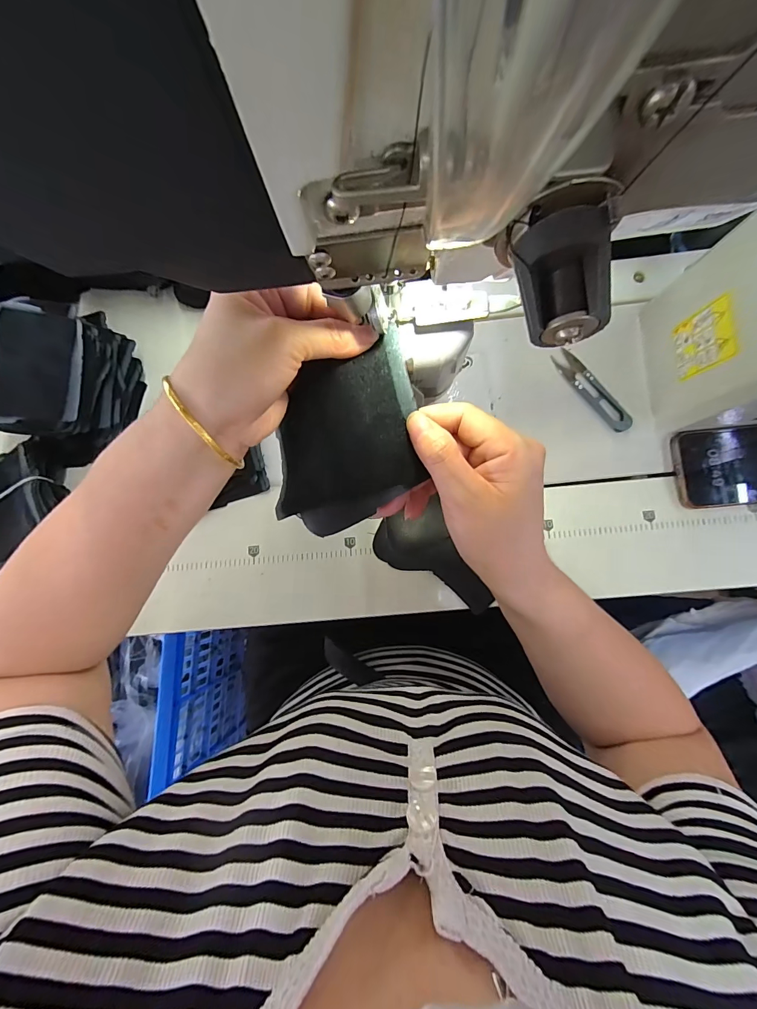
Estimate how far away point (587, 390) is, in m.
0.383
